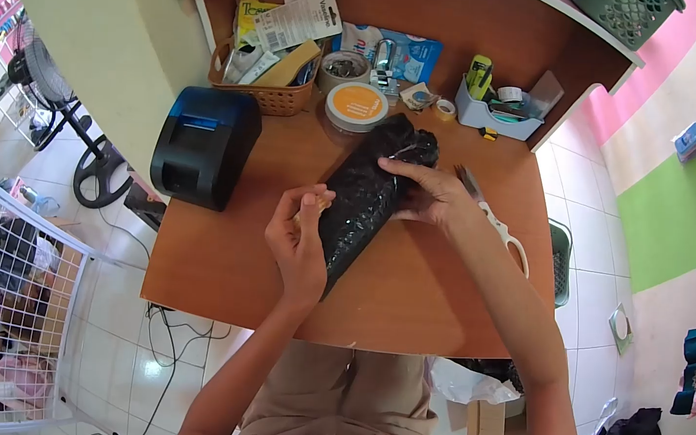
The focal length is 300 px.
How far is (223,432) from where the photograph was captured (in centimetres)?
25.0

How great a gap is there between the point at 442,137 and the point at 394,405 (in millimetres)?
468

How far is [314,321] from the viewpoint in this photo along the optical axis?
34.0cm

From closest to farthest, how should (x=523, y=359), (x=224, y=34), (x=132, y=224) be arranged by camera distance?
(x=523, y=359) < (x=224, y=34) < (x=132, y=224)

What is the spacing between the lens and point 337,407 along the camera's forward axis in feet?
1.503

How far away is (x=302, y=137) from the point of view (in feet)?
1.472

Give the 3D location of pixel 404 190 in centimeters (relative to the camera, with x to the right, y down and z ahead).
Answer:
(7.2, -3.5, 38.4)

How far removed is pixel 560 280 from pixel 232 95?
841 mm

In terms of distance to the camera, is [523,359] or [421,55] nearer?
[523,359]

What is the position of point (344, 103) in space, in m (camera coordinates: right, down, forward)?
(-0.003, -0.159, 0.402)

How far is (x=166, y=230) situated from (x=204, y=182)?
0.311 ft

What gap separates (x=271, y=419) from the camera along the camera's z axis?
1.326 ft

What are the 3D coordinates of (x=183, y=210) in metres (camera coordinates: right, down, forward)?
(-0.225, -0.012, 0.372)

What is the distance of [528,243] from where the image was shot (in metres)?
0.406

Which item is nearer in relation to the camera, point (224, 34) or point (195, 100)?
point (195, 100)

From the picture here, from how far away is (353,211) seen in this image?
34.1cm

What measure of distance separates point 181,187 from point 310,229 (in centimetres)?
21.0

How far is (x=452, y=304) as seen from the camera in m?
0.365

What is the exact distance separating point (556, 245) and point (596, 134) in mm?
1729

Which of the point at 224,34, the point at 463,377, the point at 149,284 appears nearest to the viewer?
the point at 149,284

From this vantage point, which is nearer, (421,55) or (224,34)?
(224,34)

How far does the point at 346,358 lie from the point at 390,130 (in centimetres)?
42.1

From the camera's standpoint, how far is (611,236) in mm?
1300
